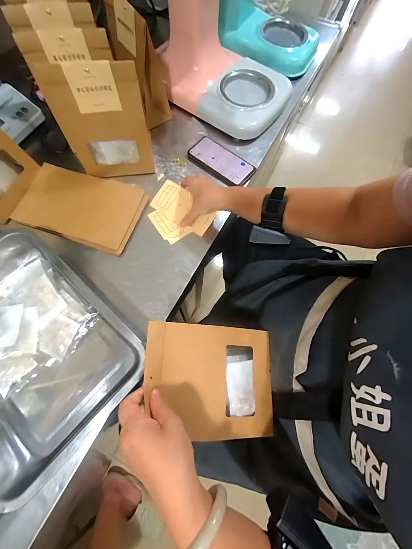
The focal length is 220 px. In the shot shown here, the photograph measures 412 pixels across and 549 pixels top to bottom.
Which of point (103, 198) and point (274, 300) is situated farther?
point (103, 198)

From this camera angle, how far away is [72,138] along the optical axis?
1.475 feet

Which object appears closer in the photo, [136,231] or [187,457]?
[187,457]

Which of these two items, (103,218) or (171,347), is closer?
(171,347)

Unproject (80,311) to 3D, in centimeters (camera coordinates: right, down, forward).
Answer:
(-22.4, 6.5, 39.9)

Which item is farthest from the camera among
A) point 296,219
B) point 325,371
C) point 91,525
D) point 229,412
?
point 91,525

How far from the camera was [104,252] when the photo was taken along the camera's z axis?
0.460 meters

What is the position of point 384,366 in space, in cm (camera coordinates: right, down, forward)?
(15.1, 7.8, 19.0)

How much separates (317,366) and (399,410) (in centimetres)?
9.9

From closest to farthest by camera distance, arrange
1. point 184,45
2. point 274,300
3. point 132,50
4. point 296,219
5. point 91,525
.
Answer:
point 296,219 < point 274,300 < point 132,50 < point 184,45 < point 91,525

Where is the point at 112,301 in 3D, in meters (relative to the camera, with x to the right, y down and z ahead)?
(-0.186, 0.054, 0.449)

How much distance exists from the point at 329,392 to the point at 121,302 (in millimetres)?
367

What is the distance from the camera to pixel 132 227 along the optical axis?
0.482 metres

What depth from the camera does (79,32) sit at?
0.385 meters

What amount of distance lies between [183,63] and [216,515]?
0.866 meters

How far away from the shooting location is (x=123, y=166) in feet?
1.657

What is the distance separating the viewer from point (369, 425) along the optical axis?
0.189 meters

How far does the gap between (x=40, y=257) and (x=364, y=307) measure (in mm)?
527

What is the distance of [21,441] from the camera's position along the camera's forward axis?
353mm

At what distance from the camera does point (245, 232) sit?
1.841 ft

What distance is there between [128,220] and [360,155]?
205.5 cm

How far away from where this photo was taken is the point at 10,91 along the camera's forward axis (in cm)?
52.1

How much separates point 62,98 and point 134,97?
4.82 inches
